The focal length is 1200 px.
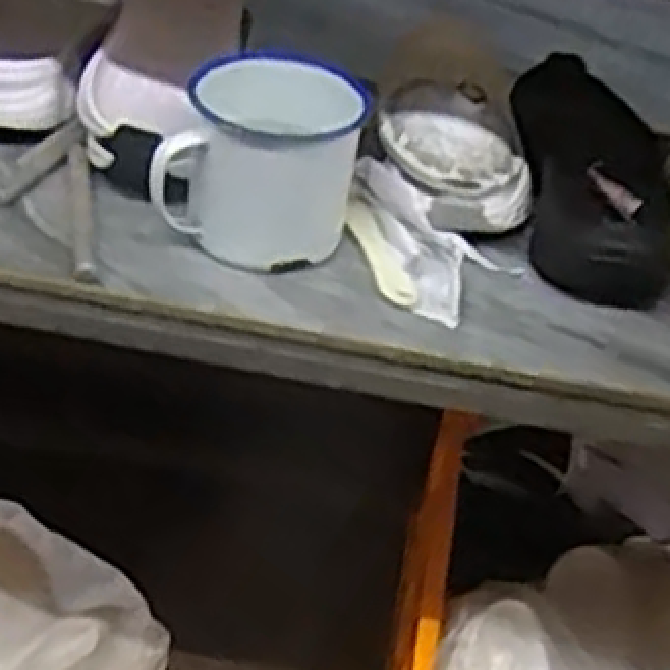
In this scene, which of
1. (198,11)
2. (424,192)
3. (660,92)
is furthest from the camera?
(660,92)

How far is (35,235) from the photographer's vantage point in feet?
2.470

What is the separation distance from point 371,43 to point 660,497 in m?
0.617

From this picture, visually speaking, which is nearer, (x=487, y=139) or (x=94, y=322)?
(x=94, y=322)

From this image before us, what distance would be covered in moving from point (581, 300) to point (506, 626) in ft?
1.280

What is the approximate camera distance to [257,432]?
4.968 ft

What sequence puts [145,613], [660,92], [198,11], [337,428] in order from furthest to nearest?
[337,428] → [145,613] → [660,92] → [198,11]

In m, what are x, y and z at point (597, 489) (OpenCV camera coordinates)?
(0.295, 0.175, 1.364)

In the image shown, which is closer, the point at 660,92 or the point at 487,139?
the point at 487,139

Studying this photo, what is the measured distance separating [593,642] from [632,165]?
45.7 centimetres

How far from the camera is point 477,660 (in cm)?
101.6

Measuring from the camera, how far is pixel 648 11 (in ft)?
3.834

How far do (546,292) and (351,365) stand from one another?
14.5cm

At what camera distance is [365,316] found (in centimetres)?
72.7

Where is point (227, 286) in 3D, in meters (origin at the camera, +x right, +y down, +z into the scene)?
(-0.065, -0.029, 0.729)

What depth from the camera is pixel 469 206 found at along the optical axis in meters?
0.783

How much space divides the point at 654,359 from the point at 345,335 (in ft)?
0.613

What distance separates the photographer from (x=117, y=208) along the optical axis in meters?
0.785

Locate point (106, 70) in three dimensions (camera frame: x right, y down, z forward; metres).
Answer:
(-0.154, -0.177, 0.818)

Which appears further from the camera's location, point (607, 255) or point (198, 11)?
point (198, 11)

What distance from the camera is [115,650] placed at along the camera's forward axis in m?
1.294

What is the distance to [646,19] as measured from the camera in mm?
1157

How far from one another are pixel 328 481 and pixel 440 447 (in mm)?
264
